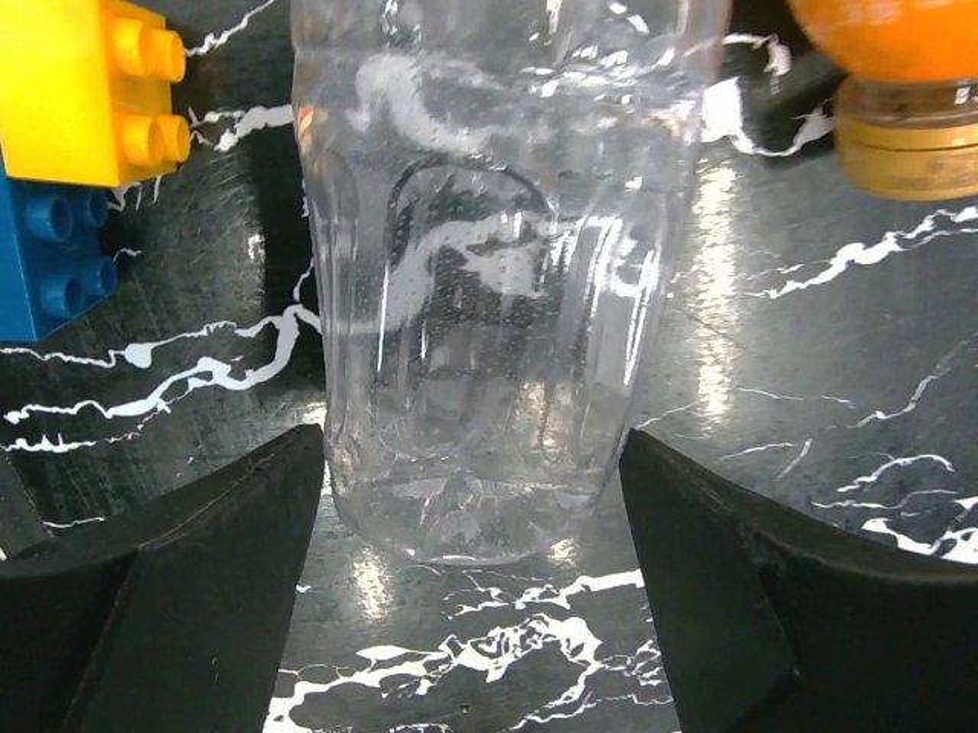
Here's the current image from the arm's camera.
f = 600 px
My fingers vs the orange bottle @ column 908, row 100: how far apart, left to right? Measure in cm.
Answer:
8.9cm right.
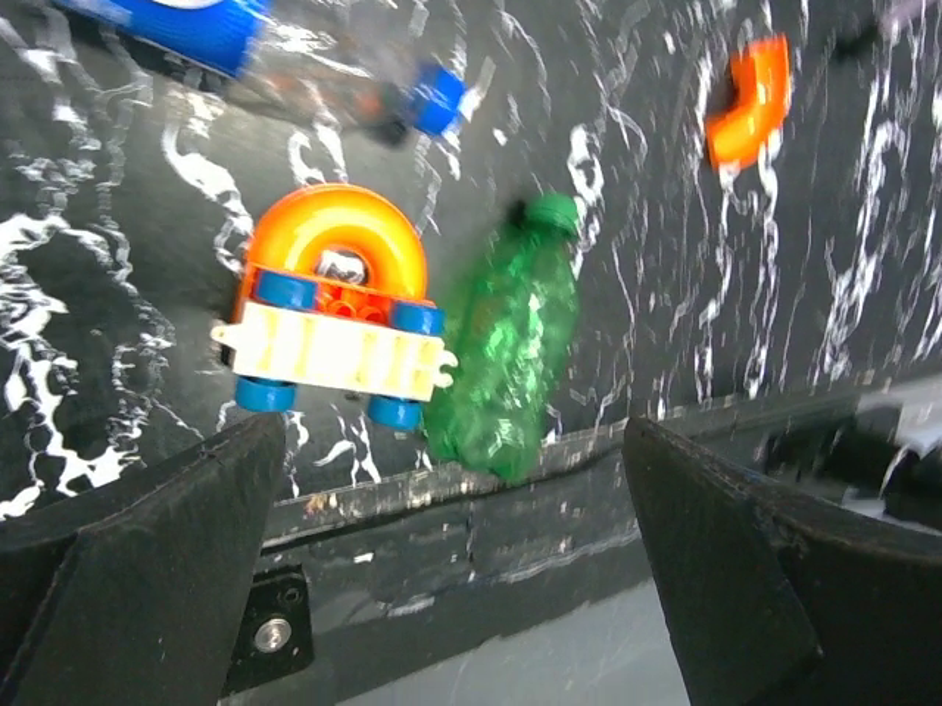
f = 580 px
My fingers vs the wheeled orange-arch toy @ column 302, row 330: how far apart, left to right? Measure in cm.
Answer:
6.9cm left.
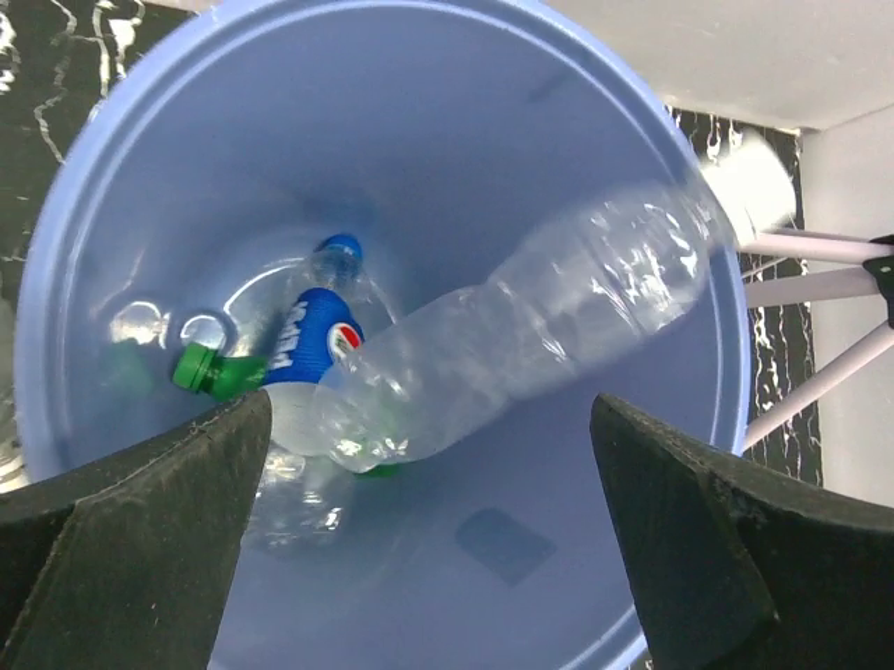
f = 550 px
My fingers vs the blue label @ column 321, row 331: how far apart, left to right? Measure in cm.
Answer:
6.2cm left.
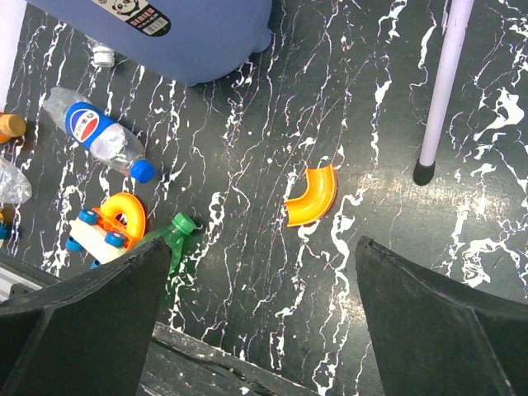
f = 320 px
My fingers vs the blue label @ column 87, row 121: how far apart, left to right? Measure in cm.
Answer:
26.2cm left.
